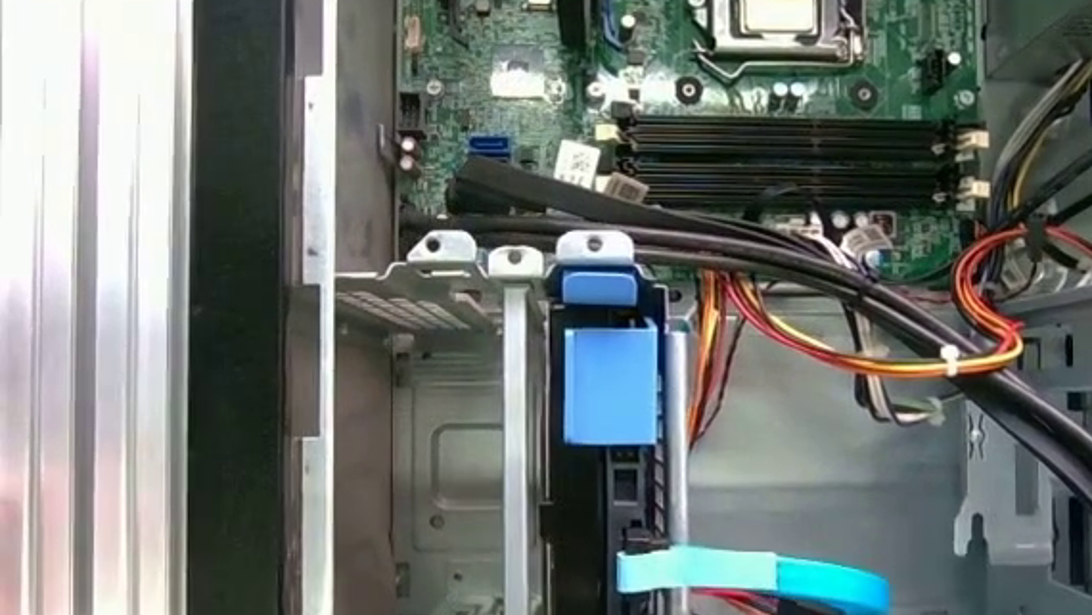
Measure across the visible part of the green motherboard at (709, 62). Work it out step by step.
Real span: about 24.6 cm
Edge pixels: (399, 62), (978, 62)
Span in the image = 978 - 399 = 579 px
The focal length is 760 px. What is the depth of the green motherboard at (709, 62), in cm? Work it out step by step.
Depth = focal length * real span / span in the image = 760 * 24.6 / 579 = 32.3 cm
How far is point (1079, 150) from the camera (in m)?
0.331
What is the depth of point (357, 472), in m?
0.261
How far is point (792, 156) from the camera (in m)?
0.311
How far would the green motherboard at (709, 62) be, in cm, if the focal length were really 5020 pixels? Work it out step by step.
Depth = focal length * real span / span in the image = 5020 * 24.6 / 579 = 213.3 cm
